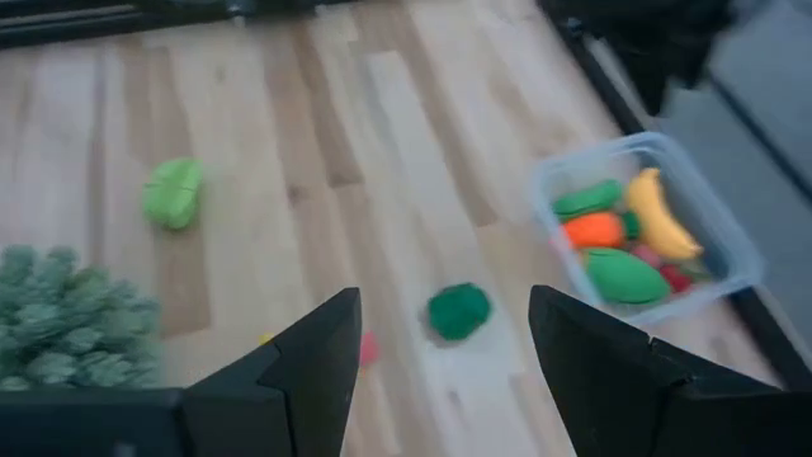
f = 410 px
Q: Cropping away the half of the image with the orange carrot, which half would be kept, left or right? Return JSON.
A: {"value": "left"}
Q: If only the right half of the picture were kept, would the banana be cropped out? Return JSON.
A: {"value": "no"}
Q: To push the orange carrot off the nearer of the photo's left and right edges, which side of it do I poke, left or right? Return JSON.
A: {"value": "left"}
